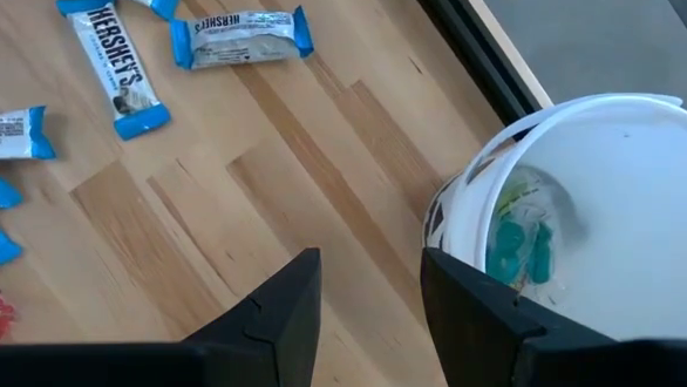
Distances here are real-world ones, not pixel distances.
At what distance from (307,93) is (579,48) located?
1.36 metres

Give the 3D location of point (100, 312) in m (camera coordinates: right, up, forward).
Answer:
(-0.158, -0.077, 0.242)

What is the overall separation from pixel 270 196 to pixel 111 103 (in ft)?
0.38

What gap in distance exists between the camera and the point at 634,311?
0.22 meters

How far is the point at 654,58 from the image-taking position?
4.328 feet

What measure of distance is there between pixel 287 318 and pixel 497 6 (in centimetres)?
142.6

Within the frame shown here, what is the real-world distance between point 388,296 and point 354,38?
7.34 inches

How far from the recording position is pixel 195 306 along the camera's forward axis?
0.825 ft

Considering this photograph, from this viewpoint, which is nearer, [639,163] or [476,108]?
[639,163]

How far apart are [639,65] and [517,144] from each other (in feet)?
5.05

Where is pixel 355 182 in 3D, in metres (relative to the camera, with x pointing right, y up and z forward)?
(0.009, 0.008, 0.271)

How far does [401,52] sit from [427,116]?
5.1 cm

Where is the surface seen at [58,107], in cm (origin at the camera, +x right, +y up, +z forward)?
(-18.5, 5.6, 24.3)

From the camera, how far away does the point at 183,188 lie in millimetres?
253

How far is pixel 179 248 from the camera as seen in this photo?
9.90 inches

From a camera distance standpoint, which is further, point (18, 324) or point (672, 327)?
point (18, 324)

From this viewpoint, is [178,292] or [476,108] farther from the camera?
[476,108]

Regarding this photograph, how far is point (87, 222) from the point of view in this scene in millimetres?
243

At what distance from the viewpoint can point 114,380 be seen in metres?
0.04

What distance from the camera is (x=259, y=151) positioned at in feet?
0.86

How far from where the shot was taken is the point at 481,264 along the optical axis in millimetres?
162
